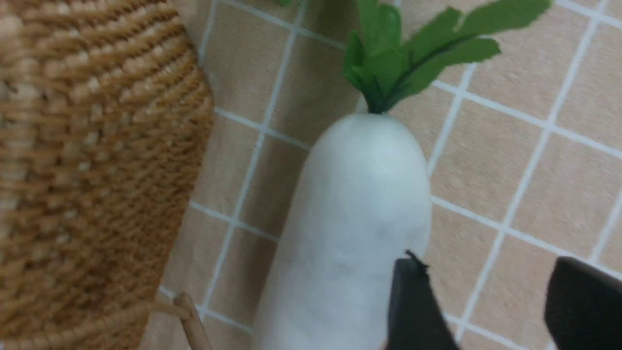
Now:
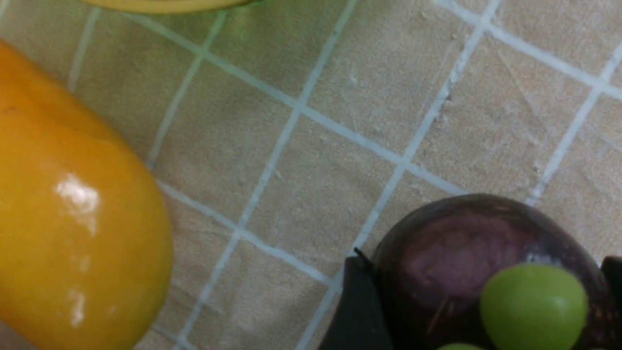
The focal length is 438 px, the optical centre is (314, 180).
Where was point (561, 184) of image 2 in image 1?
out of view
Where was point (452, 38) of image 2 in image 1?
out of view
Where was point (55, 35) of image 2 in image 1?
out of view
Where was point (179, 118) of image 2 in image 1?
out of view
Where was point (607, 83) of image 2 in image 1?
out of view
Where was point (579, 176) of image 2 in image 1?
out of view
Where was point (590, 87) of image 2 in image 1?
out of view
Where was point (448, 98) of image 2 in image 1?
out of view
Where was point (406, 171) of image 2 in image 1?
out of view
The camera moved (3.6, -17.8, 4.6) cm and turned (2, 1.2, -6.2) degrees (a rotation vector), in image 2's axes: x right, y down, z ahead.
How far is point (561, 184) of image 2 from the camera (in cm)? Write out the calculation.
In image 1: out of view, so can't triangulate
Depth by eye: about 13.7 cm
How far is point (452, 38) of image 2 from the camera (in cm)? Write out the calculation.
In image 1: out of view, so can't triangulate
Depth by eye: about 14.0 cm
